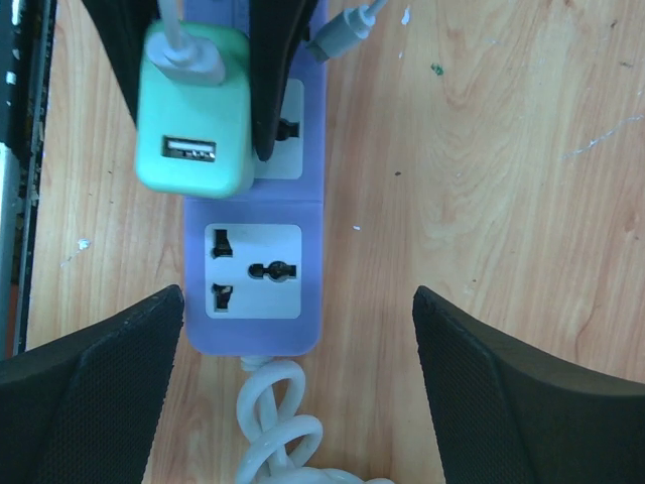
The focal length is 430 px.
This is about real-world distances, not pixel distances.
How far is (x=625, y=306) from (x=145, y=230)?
0.225 meters

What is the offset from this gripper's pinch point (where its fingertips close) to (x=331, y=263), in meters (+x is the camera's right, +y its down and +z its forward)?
(0.013, -0.009, 0.041)

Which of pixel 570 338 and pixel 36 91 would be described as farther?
pixel 570 338

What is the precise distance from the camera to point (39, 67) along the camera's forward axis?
0.550ft

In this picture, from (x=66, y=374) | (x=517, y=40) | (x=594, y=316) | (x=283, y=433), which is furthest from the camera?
(x=594, y=316)

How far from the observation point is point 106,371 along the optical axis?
93mm

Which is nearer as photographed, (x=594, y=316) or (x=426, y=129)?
(x=426, y=129)

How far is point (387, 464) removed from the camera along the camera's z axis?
0.674ft

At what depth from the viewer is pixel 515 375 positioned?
0.247ft

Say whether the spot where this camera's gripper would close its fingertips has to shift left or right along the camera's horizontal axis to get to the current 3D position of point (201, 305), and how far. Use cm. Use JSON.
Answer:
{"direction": "left", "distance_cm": 3.2}

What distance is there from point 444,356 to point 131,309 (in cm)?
8.6

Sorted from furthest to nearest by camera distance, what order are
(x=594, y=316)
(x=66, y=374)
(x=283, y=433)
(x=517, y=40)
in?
(x=594, y=316)
(x=517, y=40)
(x=283, y=433)
(x=66, y=374)

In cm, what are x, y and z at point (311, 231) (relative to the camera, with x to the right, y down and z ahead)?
(-0.4, -0.4, 14.6)

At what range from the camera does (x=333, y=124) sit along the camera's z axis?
7.18 inches

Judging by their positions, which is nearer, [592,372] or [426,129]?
[592,372]

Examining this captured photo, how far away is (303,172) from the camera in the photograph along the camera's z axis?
0.467 ft

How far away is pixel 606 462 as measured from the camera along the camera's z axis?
56 mm

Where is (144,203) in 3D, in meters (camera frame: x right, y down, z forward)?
(-0.073, -0.016, 0.177)

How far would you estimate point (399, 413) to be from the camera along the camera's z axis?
0.666ft

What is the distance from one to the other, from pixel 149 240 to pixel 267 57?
0.366 ft

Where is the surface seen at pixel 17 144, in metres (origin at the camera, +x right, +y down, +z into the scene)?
(-0.123, -0.039, 0.170)

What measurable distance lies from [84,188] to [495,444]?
0.169m

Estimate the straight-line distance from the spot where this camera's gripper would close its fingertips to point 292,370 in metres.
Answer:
0.041

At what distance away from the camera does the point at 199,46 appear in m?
0.088

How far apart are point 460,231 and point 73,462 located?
165 mm

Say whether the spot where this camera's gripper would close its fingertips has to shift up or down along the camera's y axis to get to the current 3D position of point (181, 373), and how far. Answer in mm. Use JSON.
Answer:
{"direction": "down", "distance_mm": 39}
